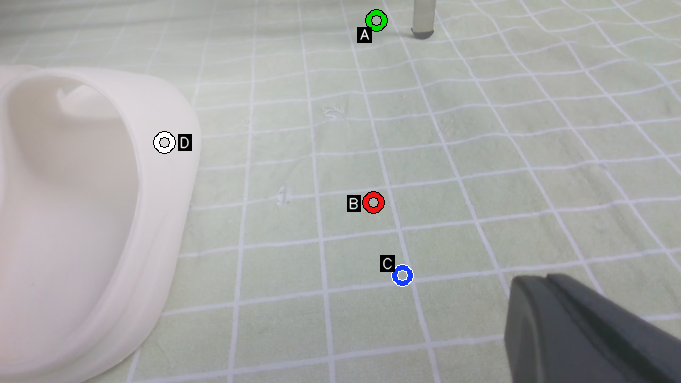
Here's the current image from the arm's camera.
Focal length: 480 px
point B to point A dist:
26.2 centimeters
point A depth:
50.1 centimeters
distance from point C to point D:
16.5 centimeters
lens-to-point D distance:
29.9 centimeters
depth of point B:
31.6 centimeters
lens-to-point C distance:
27.3 centimeters
